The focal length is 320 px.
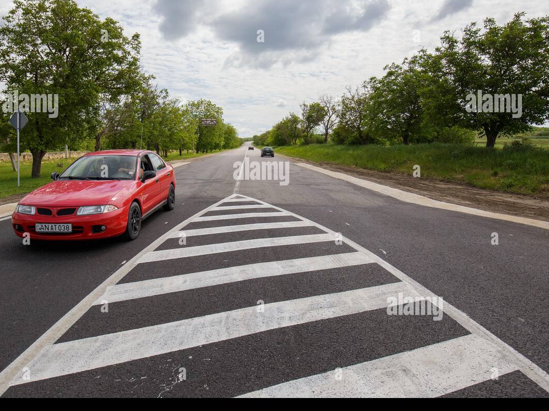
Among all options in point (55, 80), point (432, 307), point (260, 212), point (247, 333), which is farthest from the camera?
point (55, 80)

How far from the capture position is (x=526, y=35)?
17820 mm

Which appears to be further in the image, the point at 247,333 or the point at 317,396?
the point at 247,333

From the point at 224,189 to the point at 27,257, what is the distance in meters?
8.95

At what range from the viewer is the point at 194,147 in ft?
257

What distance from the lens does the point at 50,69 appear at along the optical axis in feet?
55.9

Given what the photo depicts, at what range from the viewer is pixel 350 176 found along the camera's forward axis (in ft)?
67.2

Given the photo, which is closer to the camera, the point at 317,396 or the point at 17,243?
the point at 317,396

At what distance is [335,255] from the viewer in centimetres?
531

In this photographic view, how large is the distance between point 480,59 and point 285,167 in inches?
603

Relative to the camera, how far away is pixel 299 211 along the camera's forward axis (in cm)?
900

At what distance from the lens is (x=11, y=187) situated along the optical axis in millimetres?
14025

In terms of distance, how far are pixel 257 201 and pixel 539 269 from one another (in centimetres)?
721

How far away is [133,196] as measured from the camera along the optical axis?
618cm

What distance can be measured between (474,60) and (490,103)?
296 centimetres

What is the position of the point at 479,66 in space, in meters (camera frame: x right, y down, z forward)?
(11.78, -8.07, 18.97)

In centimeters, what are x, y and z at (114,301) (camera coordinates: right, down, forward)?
(-183, 109, 364)

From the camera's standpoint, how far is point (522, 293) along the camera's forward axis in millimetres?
4050

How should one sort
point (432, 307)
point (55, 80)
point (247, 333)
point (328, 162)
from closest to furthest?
point (247, 333), point (432, 307), point (55, 80), point (328, 162)

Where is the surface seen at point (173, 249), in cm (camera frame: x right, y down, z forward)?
(-176, 76, 554)

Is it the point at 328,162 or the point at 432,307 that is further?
the point at 328,162

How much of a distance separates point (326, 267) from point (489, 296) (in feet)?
6.47

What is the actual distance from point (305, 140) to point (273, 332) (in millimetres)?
75015
